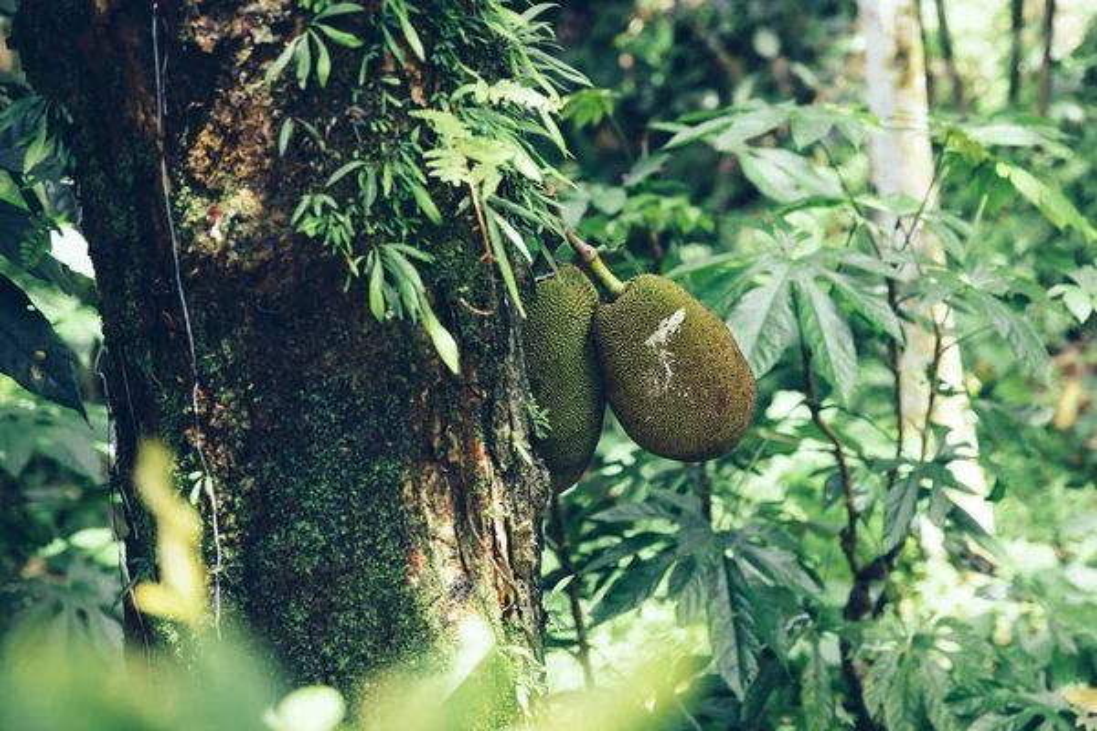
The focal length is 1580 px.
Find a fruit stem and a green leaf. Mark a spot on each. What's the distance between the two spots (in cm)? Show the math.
Fruit stem: pixel (587, 253), depth ≈ 253.8 cm
Green leaf: pixel (734, 629), depth ≈ 272.2 cm
Difference in the image plane ≈ 68.6 cm
Depth difference = 272.2 - 253.8 = 18.4 cm
Total distance = sqrt(difference in the image plane^2 + depth difference^2) = sqrt(68.6^2 + 18.4^2) = 71.0 cm
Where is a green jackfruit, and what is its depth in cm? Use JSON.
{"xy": [565, 373], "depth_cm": 246.7}
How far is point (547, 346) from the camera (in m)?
2.442
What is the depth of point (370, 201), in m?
1.973
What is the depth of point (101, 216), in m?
2.071
